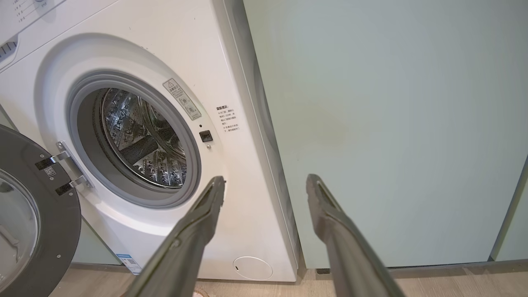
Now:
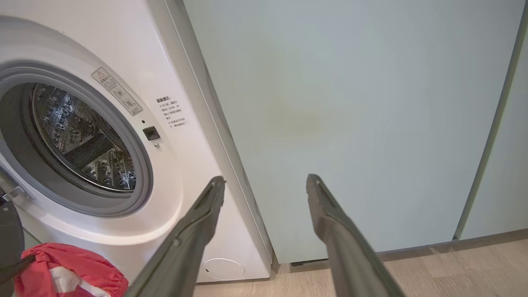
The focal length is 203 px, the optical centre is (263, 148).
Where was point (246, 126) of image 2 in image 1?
[290, 133]
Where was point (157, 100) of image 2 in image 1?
[217, 108]
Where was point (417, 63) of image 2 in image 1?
[455, 82]
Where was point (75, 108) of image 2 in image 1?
[130, 111]
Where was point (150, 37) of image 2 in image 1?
[218, 55]
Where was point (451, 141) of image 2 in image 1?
[487, 157]
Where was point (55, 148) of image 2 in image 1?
[114, 145]
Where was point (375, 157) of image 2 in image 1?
[411, 169]
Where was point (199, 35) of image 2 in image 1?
[259, 54]
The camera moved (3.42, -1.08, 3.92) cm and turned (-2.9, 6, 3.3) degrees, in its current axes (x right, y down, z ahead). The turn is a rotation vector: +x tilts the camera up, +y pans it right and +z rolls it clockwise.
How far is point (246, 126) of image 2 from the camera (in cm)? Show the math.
In image 1: (290, 133)
Lens distortion: small
Without the rotation = (290, 133) rotated by (2.9, -6, -3.3) degrees = (267, 122)
Disparity in x = 267 - 246 = 21 px
Pixels from centre = 267 - 263 = 4 px
Depth = (focal length · move right - pixels from centre · move ahead) / disparity = (203 · 3.42 - 4 · 3.92) / 21 = (694.26 - 15.68) / 21 = 678.58 / 21 = 32.3 cm
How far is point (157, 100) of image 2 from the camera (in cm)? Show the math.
In image 1: (217, 108)
Lens distortion: small
Without the rotation = (217, 108) rotated by (2.9, -6, -3.3) degrees = (191, 99)
Disparity in x = 191 - 157 = 34 px
Pixels from centre = 191 - 263 = -72 px
Depth = (focal length · move right - pixels from centre · move ahead) / disparity = (203 · 3.42 - (-72) · 3.92) / 34 = (694.26 - (-282.24)) / 34 = 976.5 / 34 = 28.7 cm
